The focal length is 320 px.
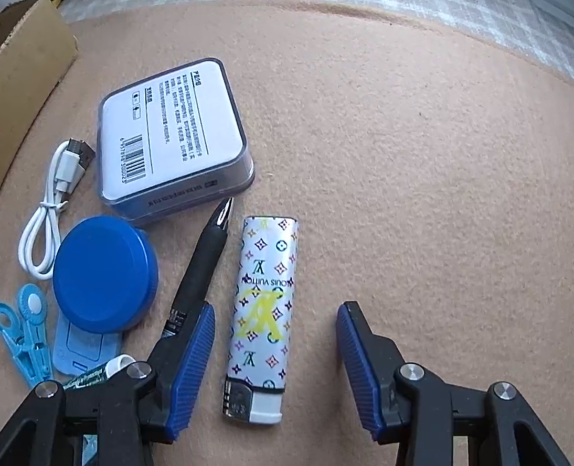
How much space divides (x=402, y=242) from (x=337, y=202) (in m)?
0.034

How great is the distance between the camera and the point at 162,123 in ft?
0.437

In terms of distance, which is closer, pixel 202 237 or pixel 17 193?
pixel 202 237

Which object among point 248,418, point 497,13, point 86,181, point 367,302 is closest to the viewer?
point 248,418

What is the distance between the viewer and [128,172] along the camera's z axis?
0.126 metres

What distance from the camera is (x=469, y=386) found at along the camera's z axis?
0.378ft

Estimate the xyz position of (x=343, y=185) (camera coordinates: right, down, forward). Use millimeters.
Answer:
(26, -22, 147)

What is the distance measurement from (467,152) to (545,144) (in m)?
0.070

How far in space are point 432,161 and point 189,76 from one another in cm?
12.9

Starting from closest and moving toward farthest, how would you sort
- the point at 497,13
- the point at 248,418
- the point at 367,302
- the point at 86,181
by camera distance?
the point at 248,418, the point at 367,302, the point at 86,181, the point at 497,13

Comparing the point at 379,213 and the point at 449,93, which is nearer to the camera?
the point at 379,213

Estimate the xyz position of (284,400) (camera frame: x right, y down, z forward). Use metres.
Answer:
(0.000, 0.067, 0.118)

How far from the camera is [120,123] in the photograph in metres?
0.135

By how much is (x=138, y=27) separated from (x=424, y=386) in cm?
28.2

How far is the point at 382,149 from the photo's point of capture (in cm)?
15.3

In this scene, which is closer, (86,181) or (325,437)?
(325,437)

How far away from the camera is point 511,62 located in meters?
0.178

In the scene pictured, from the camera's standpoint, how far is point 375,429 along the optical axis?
0.065 m

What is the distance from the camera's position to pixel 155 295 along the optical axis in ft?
0.404

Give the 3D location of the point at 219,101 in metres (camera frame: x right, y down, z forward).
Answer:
(-0.030, -0.059, 0.135)

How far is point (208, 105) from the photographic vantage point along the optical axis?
135 mm

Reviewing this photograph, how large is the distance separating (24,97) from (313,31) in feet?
0.660

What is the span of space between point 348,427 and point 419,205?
4.06 inches
